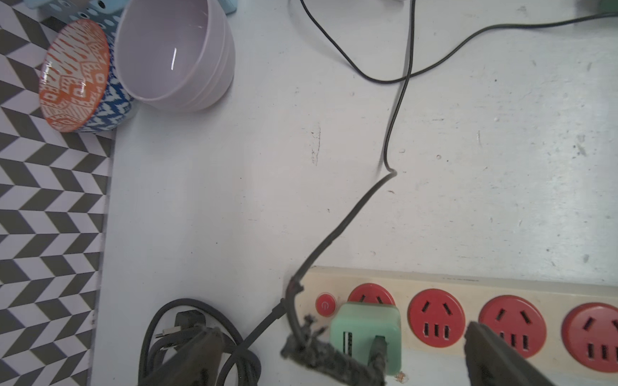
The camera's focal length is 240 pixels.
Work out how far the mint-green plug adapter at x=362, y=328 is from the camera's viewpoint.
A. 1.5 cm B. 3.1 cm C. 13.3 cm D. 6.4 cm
C

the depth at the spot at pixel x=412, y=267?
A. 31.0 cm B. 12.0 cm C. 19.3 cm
C

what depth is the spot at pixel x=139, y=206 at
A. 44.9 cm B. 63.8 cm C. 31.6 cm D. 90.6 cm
C

